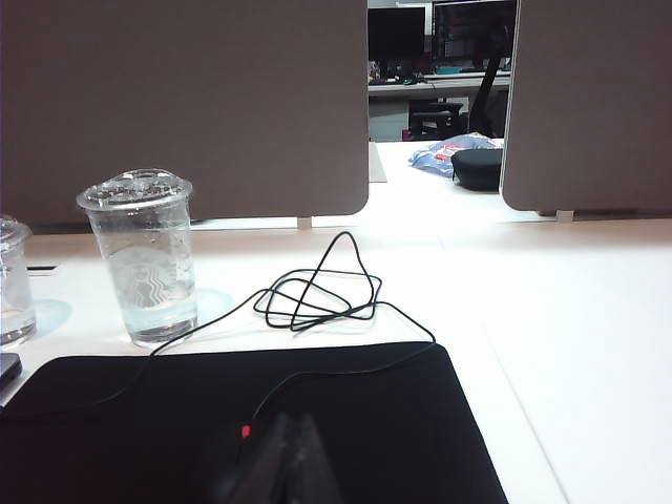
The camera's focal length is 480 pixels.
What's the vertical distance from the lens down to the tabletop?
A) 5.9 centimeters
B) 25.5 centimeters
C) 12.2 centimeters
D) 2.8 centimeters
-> B
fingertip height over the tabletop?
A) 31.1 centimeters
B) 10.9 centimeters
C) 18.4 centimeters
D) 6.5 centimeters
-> C
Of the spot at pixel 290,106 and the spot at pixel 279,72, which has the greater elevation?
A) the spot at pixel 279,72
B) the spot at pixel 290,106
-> A
